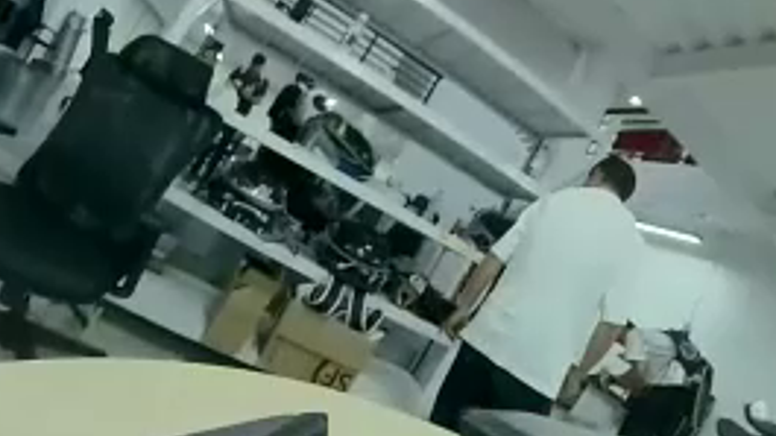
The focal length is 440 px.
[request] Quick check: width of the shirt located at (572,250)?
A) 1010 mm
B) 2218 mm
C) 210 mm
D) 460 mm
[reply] D)
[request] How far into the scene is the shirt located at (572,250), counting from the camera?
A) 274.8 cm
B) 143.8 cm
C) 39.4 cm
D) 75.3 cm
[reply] B)
